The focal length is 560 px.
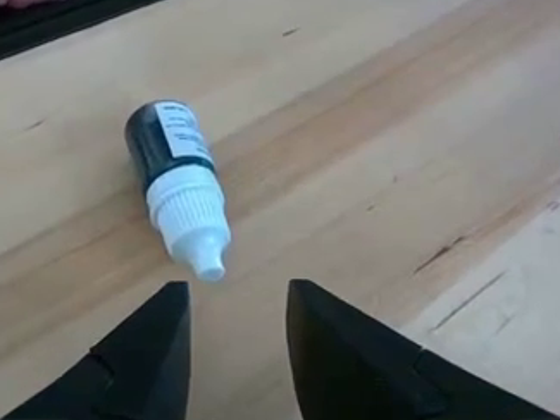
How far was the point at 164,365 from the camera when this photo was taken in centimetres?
7.1

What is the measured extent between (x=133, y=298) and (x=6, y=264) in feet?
0.103

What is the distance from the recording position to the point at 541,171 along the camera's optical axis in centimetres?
17.0

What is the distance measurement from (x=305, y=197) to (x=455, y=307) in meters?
0.045

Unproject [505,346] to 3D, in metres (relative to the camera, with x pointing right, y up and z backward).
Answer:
(0.049, -0.030, -0.131)

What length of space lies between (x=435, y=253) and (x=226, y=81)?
0.081 metres

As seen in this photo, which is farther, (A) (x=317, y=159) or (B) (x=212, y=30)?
(B) (x=212, y=30)

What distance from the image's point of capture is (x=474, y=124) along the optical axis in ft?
0.590

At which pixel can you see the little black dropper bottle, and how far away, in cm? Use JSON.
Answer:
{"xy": [173, 181], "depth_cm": 12.5}

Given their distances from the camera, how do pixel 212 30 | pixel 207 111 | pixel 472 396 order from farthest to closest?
pixel 212 30
pixel 207 111
pixel 472 396

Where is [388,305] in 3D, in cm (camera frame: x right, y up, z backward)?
(2.4, -2.2, -13.3)

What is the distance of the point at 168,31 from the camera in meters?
0.190

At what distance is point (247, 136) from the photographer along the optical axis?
162 millimetres

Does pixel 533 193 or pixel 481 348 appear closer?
pixel 481 348

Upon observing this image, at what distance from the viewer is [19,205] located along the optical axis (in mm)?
134

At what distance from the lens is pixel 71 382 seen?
6.4 centimetres

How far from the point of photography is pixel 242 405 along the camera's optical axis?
0.366ft

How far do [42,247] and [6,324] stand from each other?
21mm
